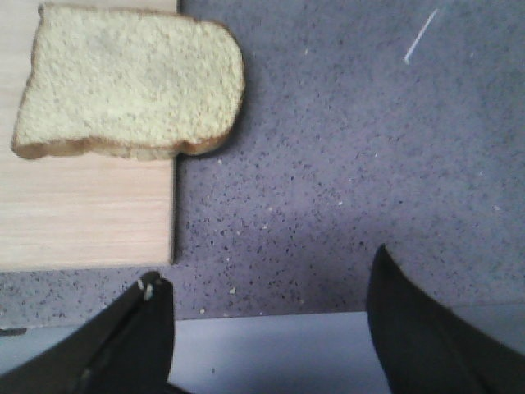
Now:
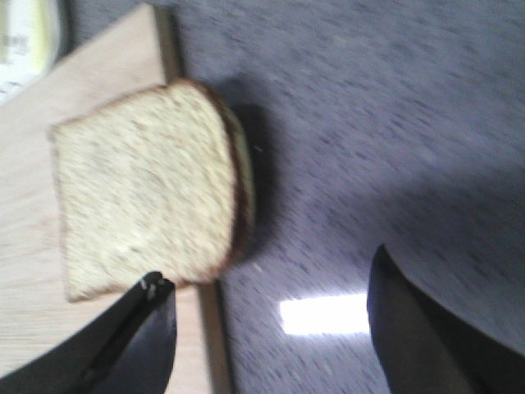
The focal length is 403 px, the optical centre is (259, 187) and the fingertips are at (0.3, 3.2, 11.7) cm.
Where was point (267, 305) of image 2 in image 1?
[221, 187]
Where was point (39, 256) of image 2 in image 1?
out of view
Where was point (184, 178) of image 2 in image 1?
[200, 77]
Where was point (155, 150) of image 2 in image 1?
[175, 53]
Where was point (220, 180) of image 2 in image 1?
[231, 86]
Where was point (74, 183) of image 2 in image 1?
[62, 51]
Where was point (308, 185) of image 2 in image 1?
[271, 119]
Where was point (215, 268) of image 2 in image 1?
[215, 138]
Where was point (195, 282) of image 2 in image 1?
[182, 151]
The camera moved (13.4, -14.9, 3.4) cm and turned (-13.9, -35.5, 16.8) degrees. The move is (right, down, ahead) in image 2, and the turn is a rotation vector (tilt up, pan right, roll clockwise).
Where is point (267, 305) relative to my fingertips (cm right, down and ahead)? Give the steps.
Match in image 1: (221, 187)
Lens distortion: small
Without the rotation = (221, 187) rotated by (13.9, 35.5, -16.8) degrees = (478, 49)
Shift in y = 49 - 305 = -256 px
Pixels from centre = 49 - 187 = -138 px
Depth = (focal length · move down - pixels from centre · move ahead) / shift = (403 · (-14.9) - (-138) · 3.4) / (-256) = (-6004.7 - (-469.2)) / (-256) = -5535.5 / (-256) = 21.6 cm
Right of the camera = (x - centre x) · depth / focal length = (267 - 259) · 21.6 / 403 = 0.4 cm
Down from the camera = (y - centre y) · depth / focal length = (305 - 187) · 21.6 / 403 = 6.3 cm
From the fingertips = (right, down, depth) - fingertips = (0.4, 6.3, 21.6) - (0.3, 3.2, 11.7) = (0.1, 3.1, 9.9) cm
Between the fingers? no
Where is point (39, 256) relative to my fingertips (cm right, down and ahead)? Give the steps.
Match in image 1: out of view, so can't triangulate
Depth by eye ≈ 31.2 cm
Right of the camera = (x - centre x) · depth / focal length = (39 - 259) · 31.2 / 403 = -17.0 cm
Down from the camera = (y - centre y) · depth / focal length = (256 - 187) · 31.2 / 403 = 5.3 cm
From the fingertips = (right, down, depth) - fingertips = (-17.0, 5.3, 31.2) - (0.3, 3.2, 11.7) = (-17.3, 2.1, 19.5) cm
Between the fingers? no
